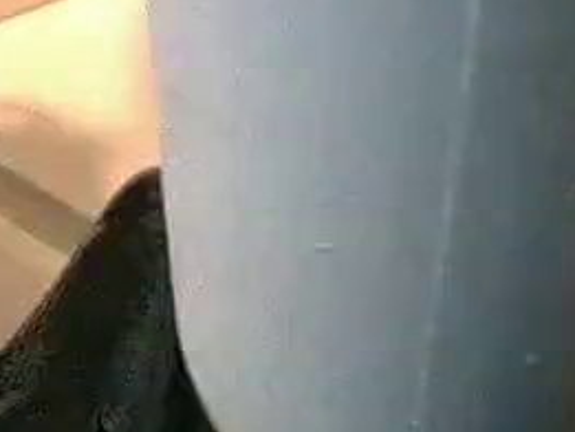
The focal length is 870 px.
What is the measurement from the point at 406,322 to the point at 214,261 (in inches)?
0.58

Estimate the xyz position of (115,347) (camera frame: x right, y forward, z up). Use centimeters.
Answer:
(-1.3, 6.9, -1.0)

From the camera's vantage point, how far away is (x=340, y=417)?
0.065 meters

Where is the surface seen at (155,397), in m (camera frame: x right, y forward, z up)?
(-0.010, 0.070, -0.014)

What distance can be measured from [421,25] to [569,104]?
0.033 ft

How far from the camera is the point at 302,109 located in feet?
0.173

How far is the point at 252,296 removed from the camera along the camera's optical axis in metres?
0.063

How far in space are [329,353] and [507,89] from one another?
2.3 cm

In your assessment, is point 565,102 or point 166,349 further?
point 166,349

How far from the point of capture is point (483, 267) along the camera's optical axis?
5.6cm

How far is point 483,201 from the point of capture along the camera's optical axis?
0.054 meters

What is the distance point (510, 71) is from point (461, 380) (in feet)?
0.077

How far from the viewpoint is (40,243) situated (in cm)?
30.7

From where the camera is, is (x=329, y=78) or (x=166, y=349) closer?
(x=329, y=78)

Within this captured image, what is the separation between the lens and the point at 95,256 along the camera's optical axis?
3.03 inches

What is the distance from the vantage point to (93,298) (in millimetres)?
73

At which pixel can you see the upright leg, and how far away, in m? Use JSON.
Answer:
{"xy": [490, 54], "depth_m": 0.048}

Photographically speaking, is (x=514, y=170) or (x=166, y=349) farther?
(x=166, y=349)
